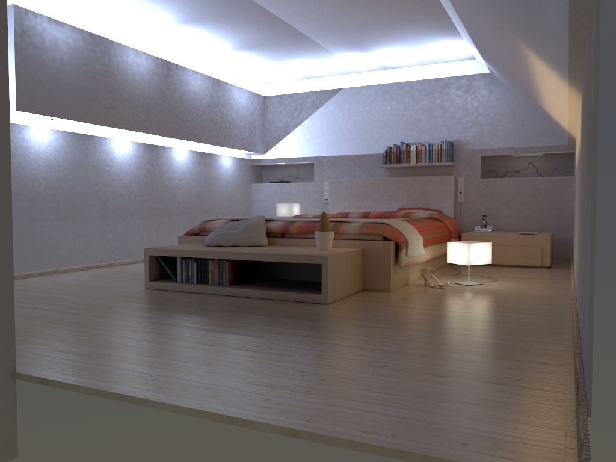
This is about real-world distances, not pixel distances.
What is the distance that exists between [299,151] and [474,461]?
254 inches

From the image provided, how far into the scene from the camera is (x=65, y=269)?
492 centimetres

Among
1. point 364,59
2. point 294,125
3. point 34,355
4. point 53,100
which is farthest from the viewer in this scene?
point 294,125

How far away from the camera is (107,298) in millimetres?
3575

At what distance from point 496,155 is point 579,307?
429 cm

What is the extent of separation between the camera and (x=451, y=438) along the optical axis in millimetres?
1396

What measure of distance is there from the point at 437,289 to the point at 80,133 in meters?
3.58

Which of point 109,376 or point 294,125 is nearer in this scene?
point 109,376

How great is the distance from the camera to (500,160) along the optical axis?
21.6ft

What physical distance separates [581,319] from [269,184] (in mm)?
5854

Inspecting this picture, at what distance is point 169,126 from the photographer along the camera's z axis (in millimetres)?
5862

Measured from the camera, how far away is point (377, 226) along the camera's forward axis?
3978 millimetres

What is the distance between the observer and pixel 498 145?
632 centimetres

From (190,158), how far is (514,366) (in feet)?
17.2

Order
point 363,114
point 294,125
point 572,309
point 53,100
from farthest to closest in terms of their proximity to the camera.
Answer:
point 294,125 > point 363,114 > point 53,100 > point 572,309

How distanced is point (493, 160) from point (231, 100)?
341cm

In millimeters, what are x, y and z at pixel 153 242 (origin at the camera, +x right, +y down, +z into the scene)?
(-1738, 132, 5985)

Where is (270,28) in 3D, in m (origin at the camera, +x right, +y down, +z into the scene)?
(-0.37, -2.01, 5.30)

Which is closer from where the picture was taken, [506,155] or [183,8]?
[183,8]

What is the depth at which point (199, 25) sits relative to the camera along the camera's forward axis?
5.21 meters

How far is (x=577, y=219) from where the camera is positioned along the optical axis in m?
3.43

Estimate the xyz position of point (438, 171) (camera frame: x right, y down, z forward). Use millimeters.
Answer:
(1627, -737, 6635)

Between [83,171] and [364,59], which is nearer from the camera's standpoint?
[83,171]
